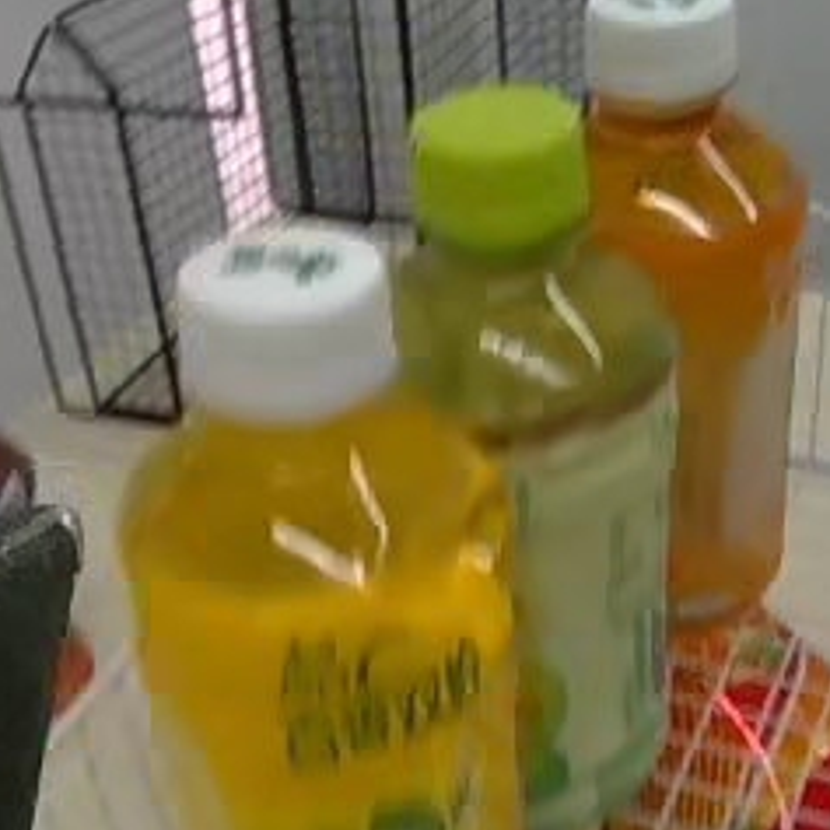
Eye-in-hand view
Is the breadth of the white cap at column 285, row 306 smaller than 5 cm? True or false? True
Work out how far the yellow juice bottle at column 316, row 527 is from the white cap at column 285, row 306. 3.1 cm
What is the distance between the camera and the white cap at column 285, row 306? 18.8 cm
